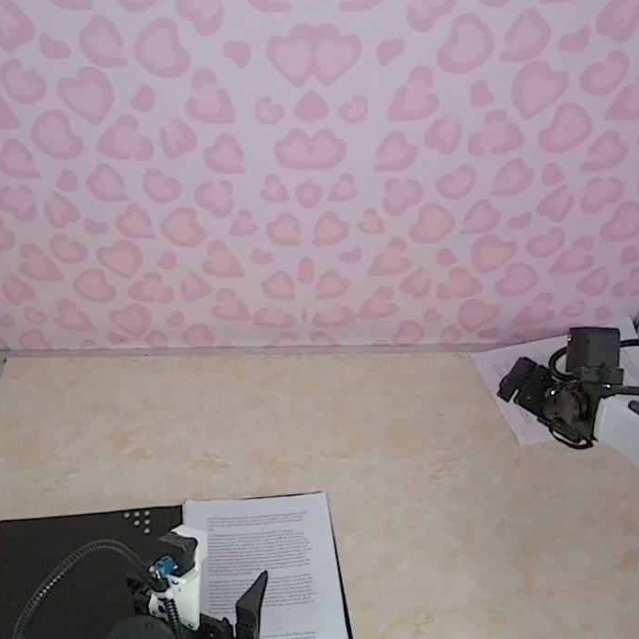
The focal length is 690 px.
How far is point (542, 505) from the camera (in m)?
1.033
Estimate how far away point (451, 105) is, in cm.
94.0
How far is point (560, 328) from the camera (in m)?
1.241
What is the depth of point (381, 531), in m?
1.009
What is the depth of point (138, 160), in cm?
99.5
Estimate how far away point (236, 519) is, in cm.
101.2
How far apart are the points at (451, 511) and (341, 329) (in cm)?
39.2
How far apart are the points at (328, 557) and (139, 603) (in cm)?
35.8
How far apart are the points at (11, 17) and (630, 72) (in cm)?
79.6
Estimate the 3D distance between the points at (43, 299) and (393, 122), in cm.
63.9
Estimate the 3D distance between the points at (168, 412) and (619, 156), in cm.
78.3
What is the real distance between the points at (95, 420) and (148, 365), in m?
0.145
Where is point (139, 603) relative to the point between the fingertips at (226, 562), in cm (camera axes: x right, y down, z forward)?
-8.1, 2.5, -7.0
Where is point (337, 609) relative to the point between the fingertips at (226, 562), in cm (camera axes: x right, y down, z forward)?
13.8, 10.1, 17.4
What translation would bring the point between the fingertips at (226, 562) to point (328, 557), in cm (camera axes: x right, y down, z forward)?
12.9, 4.2, 21.9
